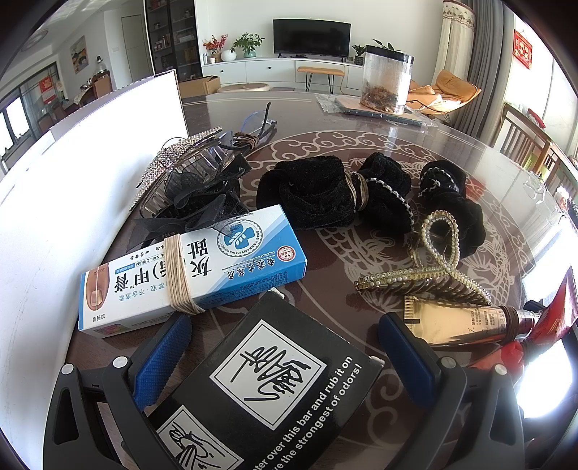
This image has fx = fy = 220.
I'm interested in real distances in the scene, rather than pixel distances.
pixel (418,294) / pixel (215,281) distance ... 10.5 centimeters
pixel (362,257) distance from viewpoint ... 13.1 centimeters
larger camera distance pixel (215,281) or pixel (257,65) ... pixel (257,65)
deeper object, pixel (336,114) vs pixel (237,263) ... pixel (336,114)
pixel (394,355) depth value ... 8.0 centimeters
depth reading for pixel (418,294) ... 10.6 centimeters
